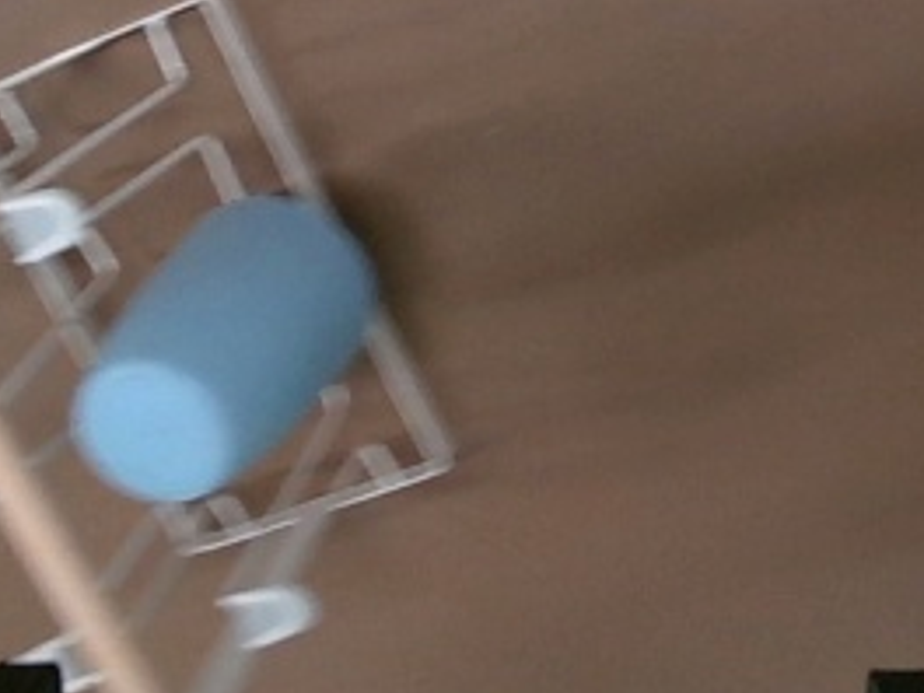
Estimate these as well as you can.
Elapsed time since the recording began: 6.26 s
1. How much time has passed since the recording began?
6.26 seconds have passed since the recording began.
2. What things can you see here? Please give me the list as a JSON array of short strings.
["blue cylindrical object", "wire rack", "brown surface", "tan rod"]
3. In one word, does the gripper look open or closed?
Open
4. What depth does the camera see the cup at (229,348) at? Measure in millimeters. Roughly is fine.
461
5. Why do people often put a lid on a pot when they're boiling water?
A lid keeps the heat in, so the water boils faster.
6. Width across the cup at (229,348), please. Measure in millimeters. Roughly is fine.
75
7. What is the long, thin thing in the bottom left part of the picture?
A blurry tan rod
